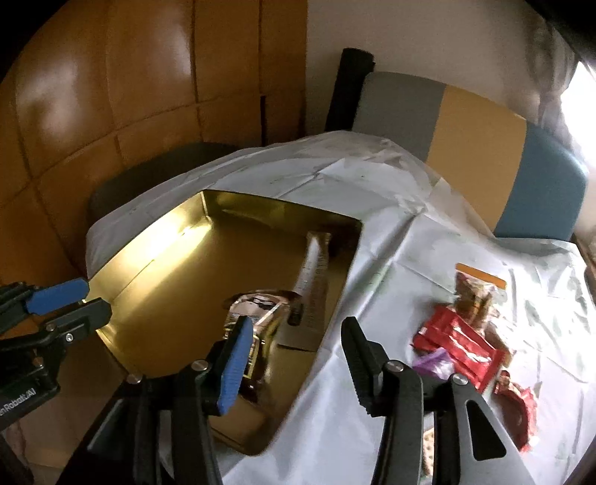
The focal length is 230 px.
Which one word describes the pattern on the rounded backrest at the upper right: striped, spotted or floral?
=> Striped
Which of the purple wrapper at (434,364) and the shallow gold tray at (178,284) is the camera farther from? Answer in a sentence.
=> The shallow gold tray is further.
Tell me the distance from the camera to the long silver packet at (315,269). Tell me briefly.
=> Approximately 26.4 cm.
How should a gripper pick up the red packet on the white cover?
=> Pinch it gently by an edge so the contents aren't crushed.
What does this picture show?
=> Black robot grippers reach over a white-covered surface holding a shiny gold tray with packets in it and a cluster of colourful wrapped packets to the right.
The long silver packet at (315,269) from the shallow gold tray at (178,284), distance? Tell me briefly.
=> ~17.8 cm
